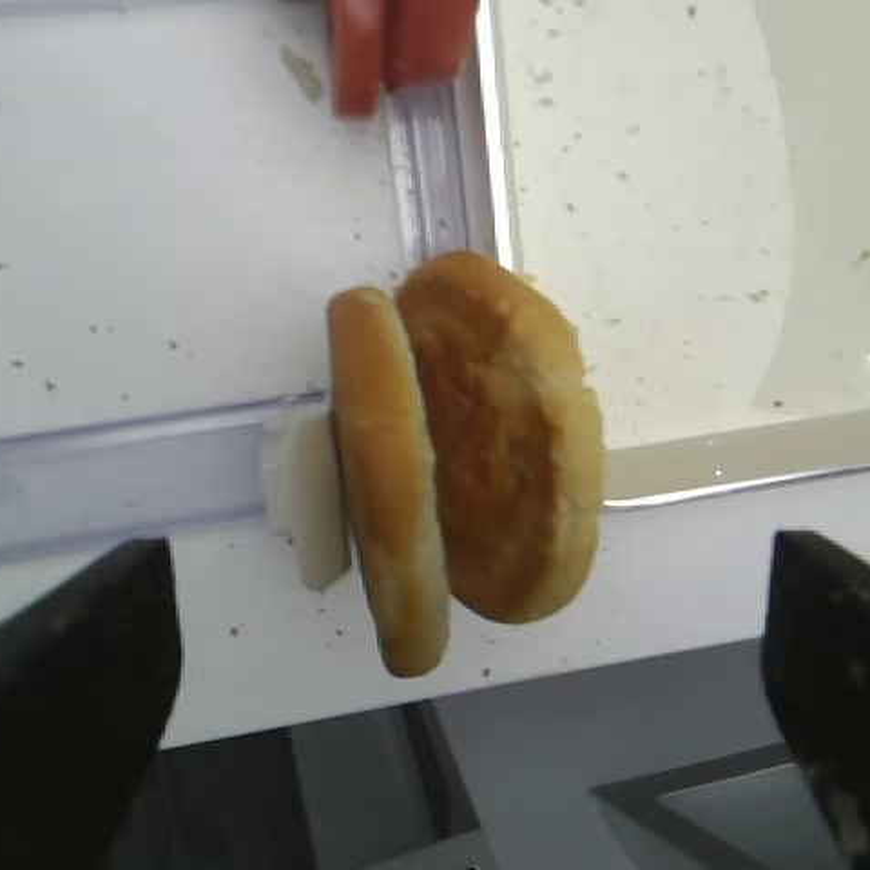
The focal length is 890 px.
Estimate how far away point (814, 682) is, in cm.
10.5
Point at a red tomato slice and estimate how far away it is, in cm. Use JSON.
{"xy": [432, 31], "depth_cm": 18.0}
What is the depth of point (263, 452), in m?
0.247
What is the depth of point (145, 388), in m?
0.240
